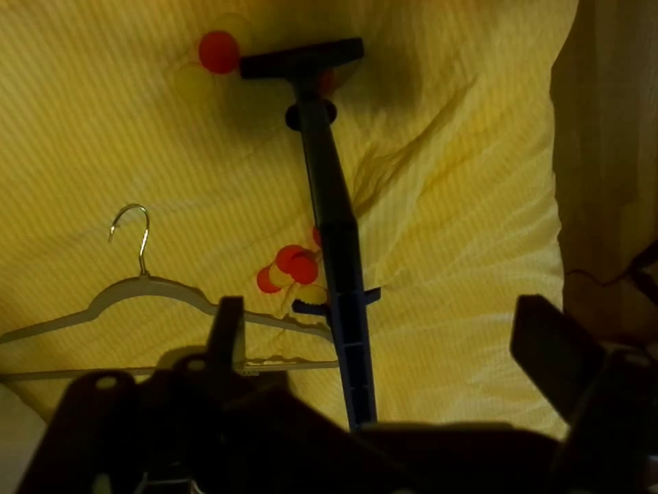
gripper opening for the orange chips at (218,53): 3 cm.
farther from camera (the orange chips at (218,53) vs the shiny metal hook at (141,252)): The shiny metal hook.
